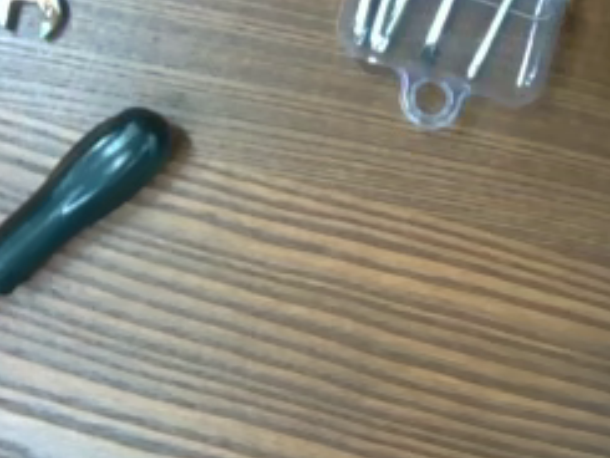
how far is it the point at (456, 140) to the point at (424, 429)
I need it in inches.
Roughly 4.2in.
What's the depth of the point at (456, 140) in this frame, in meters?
Roughly 0.286m.
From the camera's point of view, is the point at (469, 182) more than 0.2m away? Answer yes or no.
Yes.
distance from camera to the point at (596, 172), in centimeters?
Roughly 28.3cm.
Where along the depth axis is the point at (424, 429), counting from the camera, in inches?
Roughly 11.4in.
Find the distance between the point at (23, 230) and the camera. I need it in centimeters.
Roughly 28.0cm.
